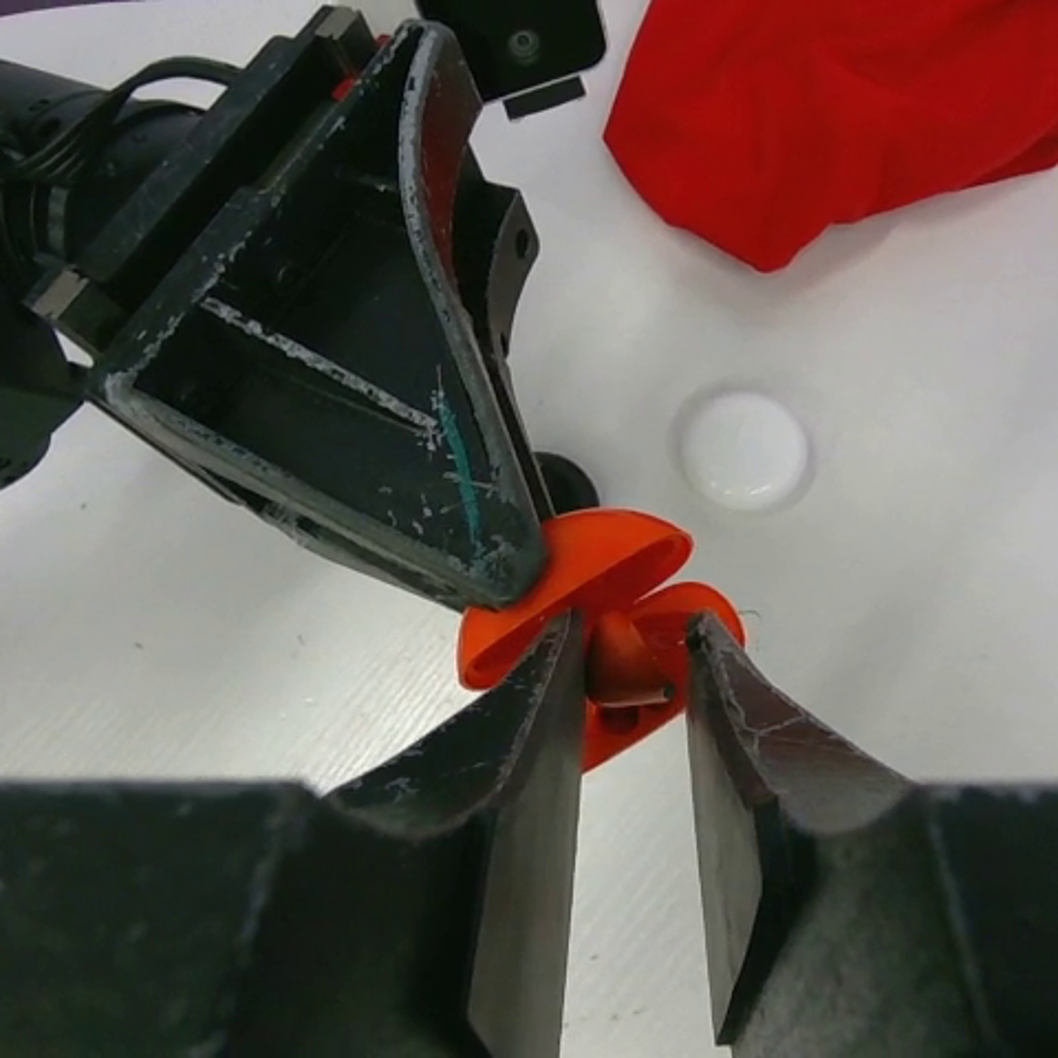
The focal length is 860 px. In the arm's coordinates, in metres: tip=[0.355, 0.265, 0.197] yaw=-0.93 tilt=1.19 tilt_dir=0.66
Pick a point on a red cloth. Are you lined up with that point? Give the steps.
Red cloth: at (772, 122)
Where the gripper would land if lowered straight down: (638, 633)
Error right in the picture ≈ 0.047 m
Error up in the picture ≈ 0.236 m
Picture right, in the arm's axes = (cos(yaw), sin(yaw)) = (cos(-0.93), sin(-0.93)) = (0.598, -0.802)
Picture up, in the arm's axes = (-sin(yaw), cos(yaw)) = (0.802, 0.598)
Move = error right × picture right + error up × picture up = 0.047 × (0.598, -0.802) + 0.236 × (0.802, 0.598) = (0.217, 0.103) m
New position = tip + move = (0.355, 0.265) + (0.217, 0.103) = (0.572, 0.368) m
Length of the move = √(0.217² + 0.103²) = 0.240 m
Lined up (within 0.02 m)? 0.240 ≥ 0.02, so no
